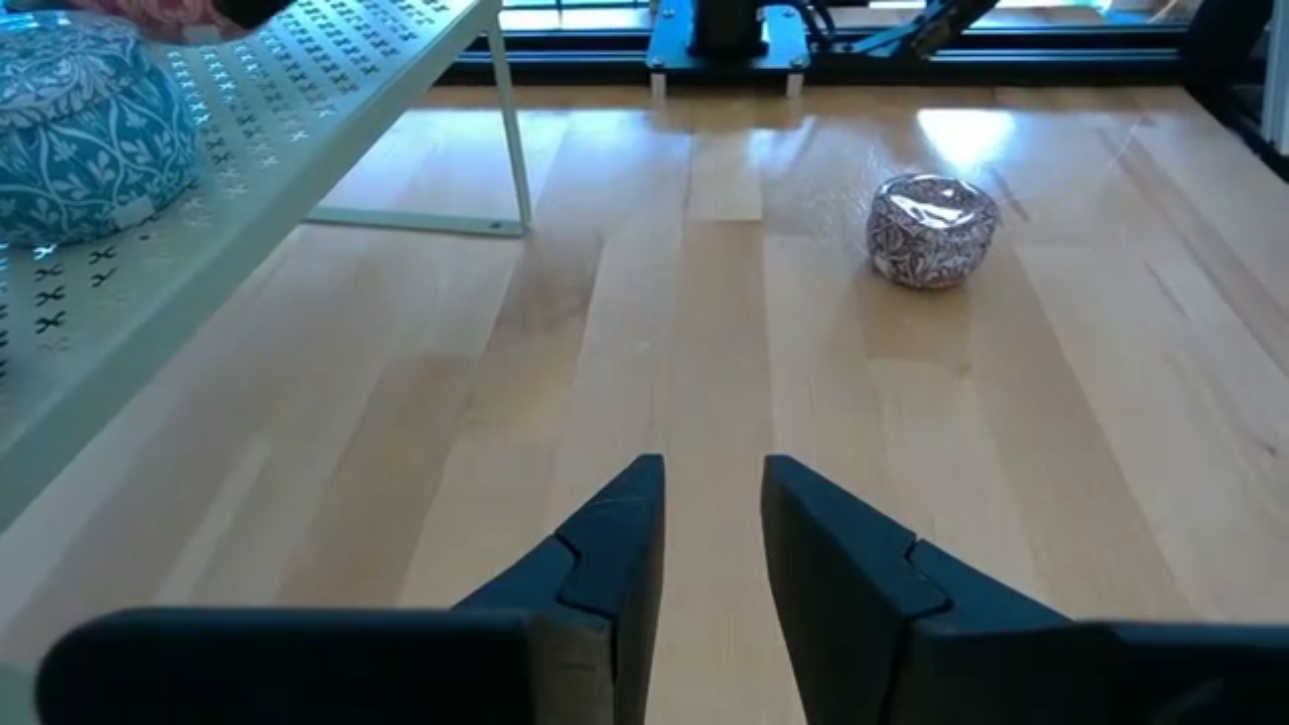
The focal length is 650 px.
I'd like to know the width of the patterned ball seen at x=933, y=218. Report lengths in cm.
=> 6.0
When you look at this photo, can you tell me which of the two, the patterned ball seen at x=933, y=218 or the blue patterned bowl seen at x=95, y=127, is positioned farther away from the camera that took it?
=> patterned ball
